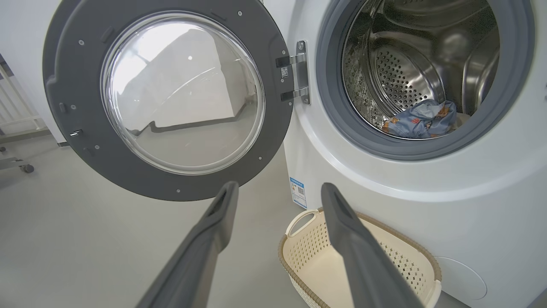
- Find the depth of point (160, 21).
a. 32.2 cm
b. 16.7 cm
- a
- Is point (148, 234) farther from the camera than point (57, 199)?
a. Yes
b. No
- b
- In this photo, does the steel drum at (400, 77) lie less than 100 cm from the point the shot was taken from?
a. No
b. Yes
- b
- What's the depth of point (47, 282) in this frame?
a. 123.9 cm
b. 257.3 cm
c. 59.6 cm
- c
